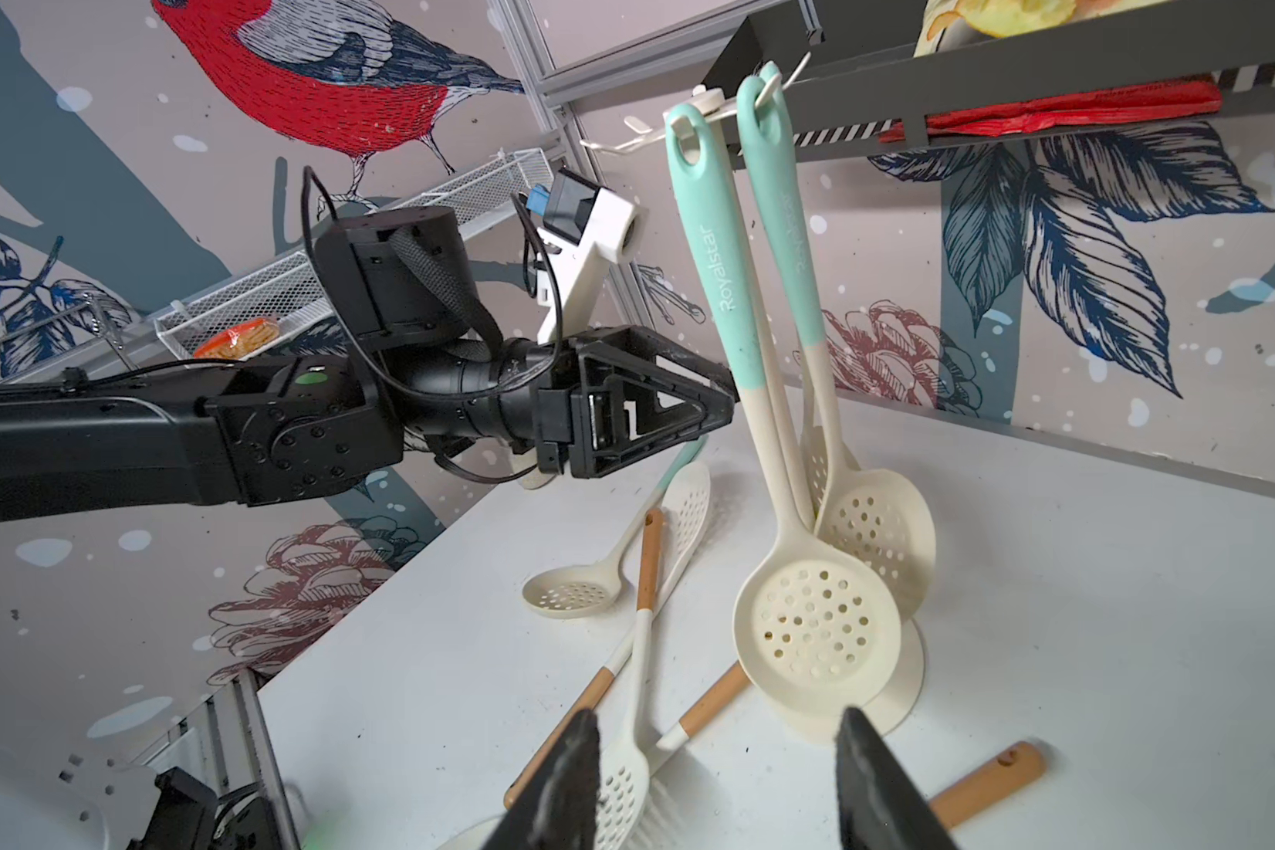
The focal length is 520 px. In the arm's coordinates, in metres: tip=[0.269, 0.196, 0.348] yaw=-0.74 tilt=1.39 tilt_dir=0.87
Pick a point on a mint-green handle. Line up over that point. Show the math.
Mint-green handle: pixel (710, 215)
Spot straight below the gripper: below the image
Offset right in the image: about 0.009 m
Offset up in the image: about 0.162 m
Image right, in the arm's axes = (cos(yaw), sin(yaw)) = (cos(-0.74), sin(-0.74)) = (0.738, -0.674)
Image up, in the arm's axes = (-sin(yaw), cos(yaw)) = (0.674, 0.738)
Move = offset right * image right + offset up * image up = 0.009 * (0.738, -0.674) + 0.162 * (0.674, 0.738) = (0.116, 0.113) m
New position = tip + move = (0.269, 0.196) + (0.116, 0.113) = (0.385, 0.309) m
Length of the move = sqrt(0.116^2 + 0.113^2) = 0.162 m
Lined up before the move (within 0.02 m)? 0.162 >= 0.02, so no
